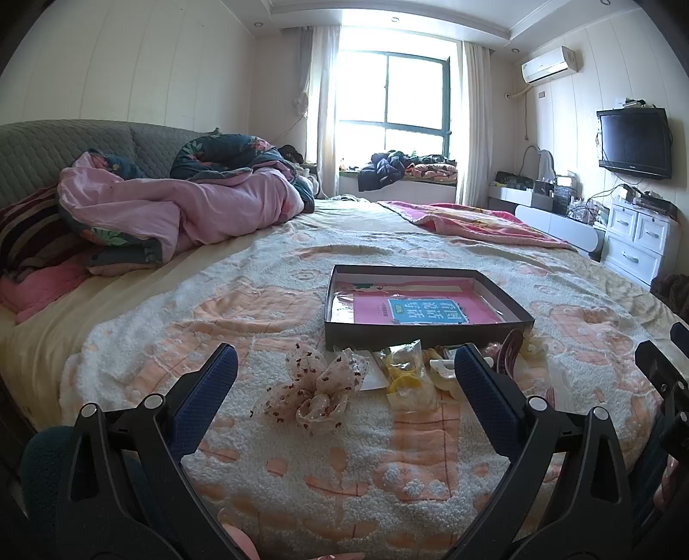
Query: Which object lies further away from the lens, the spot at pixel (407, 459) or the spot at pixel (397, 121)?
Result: the spot at pixel (397, 121)
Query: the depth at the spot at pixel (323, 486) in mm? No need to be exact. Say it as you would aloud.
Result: one hundred fifty-two millimetres
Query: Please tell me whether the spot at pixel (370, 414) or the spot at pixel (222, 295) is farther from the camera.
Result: the spot at pixel (222, 295)
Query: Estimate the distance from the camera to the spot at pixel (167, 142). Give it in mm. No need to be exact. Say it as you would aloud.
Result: one thousand two hundred twelve millimetres
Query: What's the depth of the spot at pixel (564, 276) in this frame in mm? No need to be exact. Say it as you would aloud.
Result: five hundred seventy-six millimetres
